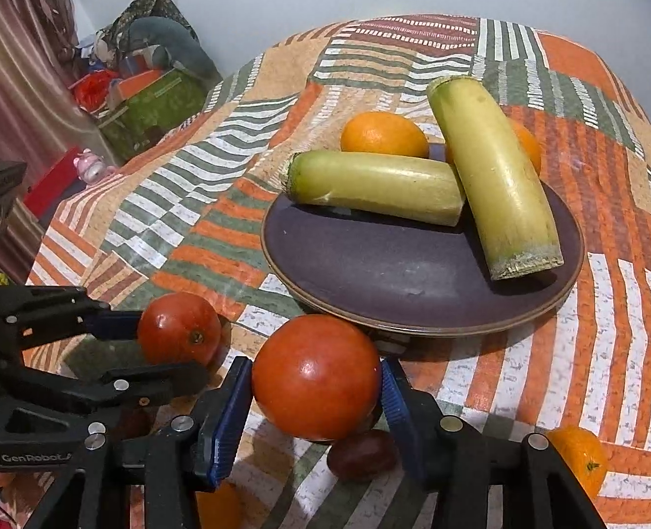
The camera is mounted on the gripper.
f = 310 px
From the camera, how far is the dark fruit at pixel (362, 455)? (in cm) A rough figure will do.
9 centimeters.

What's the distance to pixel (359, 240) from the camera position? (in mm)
It's roughly 178 millimeters from the lens.

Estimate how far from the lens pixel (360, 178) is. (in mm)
Around 169 millimeters.

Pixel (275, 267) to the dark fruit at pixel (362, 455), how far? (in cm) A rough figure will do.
Around 9 centimeters.

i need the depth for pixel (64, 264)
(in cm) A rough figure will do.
Its depth is about 26 centimeters.

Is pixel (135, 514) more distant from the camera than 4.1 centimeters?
Yes

